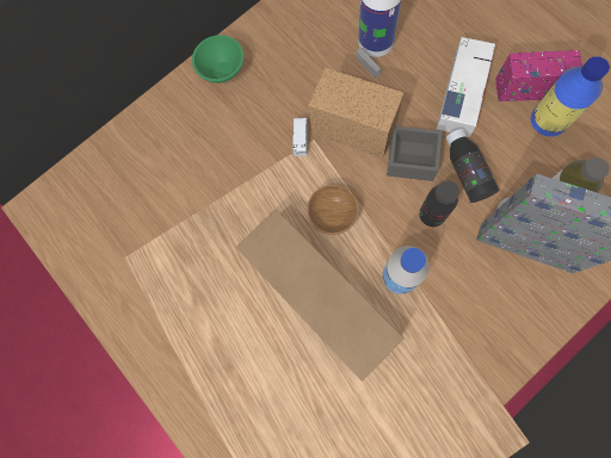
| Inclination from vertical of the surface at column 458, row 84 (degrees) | 90 |
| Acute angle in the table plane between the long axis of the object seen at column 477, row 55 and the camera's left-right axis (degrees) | 73 |
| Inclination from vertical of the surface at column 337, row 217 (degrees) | 89 |
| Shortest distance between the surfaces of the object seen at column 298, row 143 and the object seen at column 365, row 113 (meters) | 0.008 |
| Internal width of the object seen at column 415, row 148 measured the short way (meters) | 0.056 |
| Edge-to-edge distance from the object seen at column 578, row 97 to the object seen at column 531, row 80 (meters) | 0.007 |
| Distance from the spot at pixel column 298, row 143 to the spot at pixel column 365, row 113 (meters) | 0.128 |
